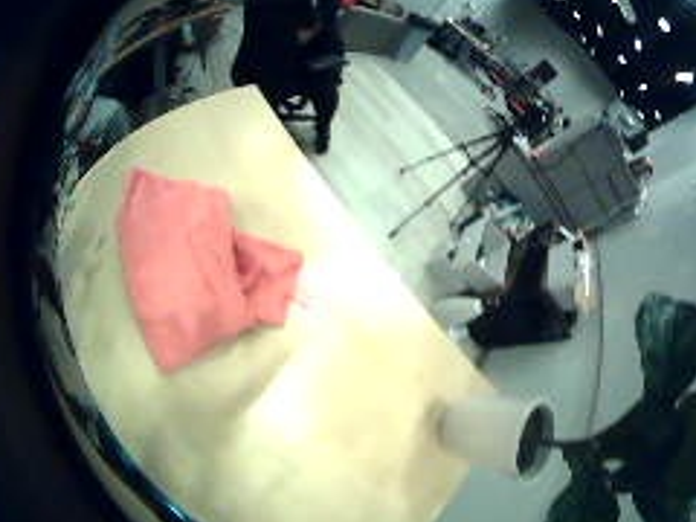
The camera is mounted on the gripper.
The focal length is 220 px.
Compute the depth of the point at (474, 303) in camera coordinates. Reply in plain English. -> It's 0.974 metres away.
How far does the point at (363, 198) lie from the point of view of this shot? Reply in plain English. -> It's about 1.515 metres away.
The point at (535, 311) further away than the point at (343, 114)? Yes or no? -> No
